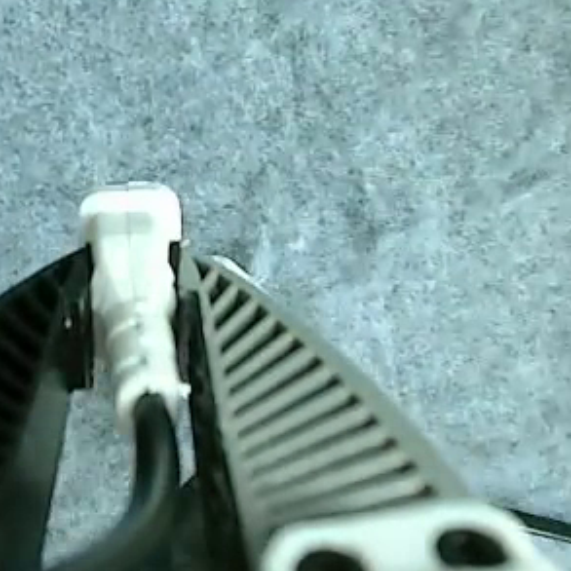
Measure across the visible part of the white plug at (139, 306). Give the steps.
Actual size ≈ 1.2 cm
Edges: (95, 312), (176, 302)
Apparent size = √((176 − 95)² + (312 − 302)²) = 82 px
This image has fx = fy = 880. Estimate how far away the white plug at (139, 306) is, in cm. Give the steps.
Depth = focal length × actual size ÷ apparent size = 880 × 1.2 ÷ 82 = 12.9 cm
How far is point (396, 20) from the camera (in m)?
0.186
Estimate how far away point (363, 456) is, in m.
0.089
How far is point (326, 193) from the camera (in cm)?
20.5
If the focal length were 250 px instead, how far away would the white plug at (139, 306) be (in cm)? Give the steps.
Depth = focal length × actual size ÷ apparent size = 250 × 1.2 ÷ 82 = 3.7 cm
